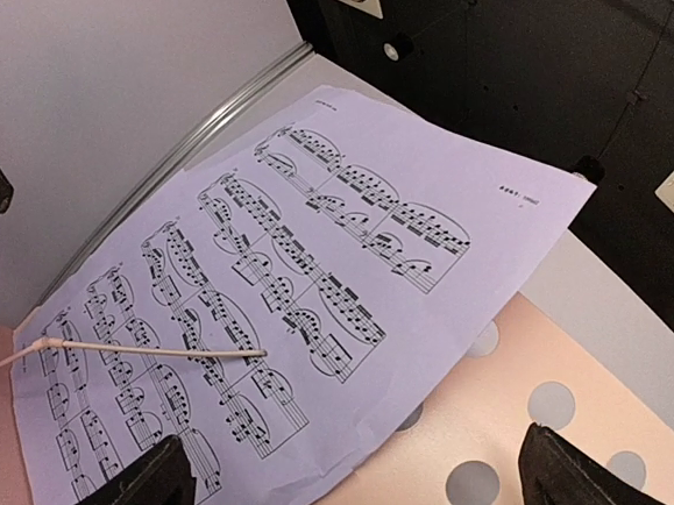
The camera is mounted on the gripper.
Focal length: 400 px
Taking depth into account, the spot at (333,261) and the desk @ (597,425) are 0.13 m apart.
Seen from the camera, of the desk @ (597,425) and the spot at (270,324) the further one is the spot at (270,324).
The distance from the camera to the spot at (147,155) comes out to 0.70 m.
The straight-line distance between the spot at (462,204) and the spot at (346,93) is 0.13 m.
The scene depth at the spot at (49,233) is 0.63 m.
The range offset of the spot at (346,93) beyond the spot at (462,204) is 0.08 m.
